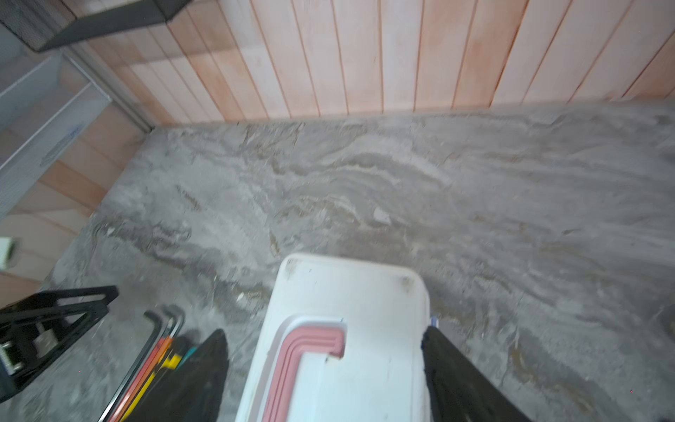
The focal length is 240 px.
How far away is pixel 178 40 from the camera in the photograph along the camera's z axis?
0.505 m

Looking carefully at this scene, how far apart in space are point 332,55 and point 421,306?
43.7 cm

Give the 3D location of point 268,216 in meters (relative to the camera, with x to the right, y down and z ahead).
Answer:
(-0.098, 0.016, 0.437)

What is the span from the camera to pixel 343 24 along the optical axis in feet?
1.328

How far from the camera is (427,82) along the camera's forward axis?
0.445 metres

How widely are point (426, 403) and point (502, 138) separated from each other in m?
0.402

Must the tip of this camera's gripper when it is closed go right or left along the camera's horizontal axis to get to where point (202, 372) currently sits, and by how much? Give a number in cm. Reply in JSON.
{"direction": "left", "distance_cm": 3.6}

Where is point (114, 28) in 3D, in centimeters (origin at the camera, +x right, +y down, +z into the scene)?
(-31.1, -25.4, 35.5)

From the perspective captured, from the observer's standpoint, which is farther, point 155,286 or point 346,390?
point 155,286

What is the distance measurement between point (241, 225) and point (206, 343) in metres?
0.375

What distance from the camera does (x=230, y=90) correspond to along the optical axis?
57.4 cm

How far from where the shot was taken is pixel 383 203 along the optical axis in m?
0.391

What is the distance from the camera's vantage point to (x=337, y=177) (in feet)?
1.447

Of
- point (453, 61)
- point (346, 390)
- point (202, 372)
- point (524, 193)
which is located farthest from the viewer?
point (453, 61)

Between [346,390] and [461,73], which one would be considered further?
[461,73]

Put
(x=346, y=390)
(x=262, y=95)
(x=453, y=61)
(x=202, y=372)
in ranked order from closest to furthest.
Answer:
1. (x=202, y=372)
2. (x=346, y=390)
3. (x=453, y=61)
4. (x=262, y=95)

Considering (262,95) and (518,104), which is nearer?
(518,104)

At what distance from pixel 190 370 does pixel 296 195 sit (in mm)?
380

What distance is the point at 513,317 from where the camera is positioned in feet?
0.899

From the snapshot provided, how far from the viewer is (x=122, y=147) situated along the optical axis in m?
0.700

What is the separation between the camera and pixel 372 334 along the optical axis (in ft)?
0.623

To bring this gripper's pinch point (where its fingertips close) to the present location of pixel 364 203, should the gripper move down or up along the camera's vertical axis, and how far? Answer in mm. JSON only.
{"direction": "up", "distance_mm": 56}

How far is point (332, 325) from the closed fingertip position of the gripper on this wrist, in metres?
0.117

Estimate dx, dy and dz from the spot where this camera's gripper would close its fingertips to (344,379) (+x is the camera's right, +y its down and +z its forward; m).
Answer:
(0.019, 0.073, 0.086)

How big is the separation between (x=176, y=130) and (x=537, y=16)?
2.612 feet

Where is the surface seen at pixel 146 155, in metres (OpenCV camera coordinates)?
(-0.479, -0.134, 0.647)

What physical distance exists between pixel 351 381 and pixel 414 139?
387mm
